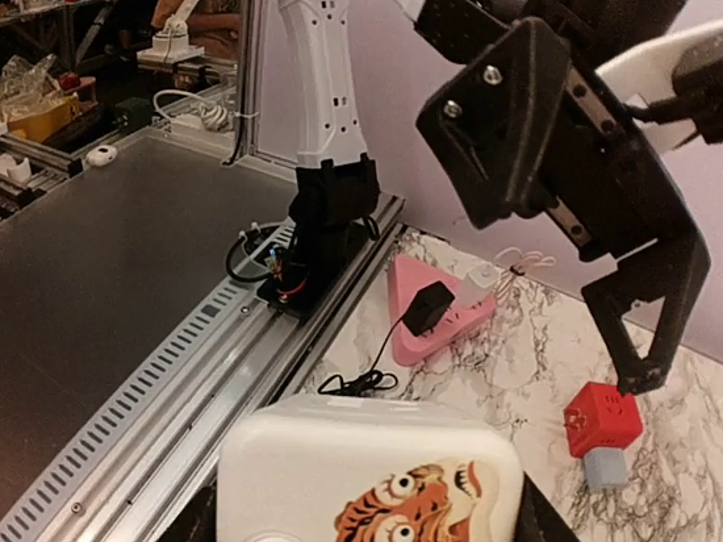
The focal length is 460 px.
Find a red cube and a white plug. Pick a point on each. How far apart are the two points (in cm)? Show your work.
Red cube: at (604, 417), depth ≈ 37.7 cm
White plug: at (480, 283), depth ≈ 48.2 cm
Difference across the image ≈ 16.5 cm
Depth difference = 48.2 − 37.7 = 10.5 cm
Straight-line distance = √(difference across the image² + depth difference²) = √(16.5² + 10.5²) = 19.6 cm
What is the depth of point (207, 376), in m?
0.428
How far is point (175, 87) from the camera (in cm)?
115.5
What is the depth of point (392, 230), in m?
0.688
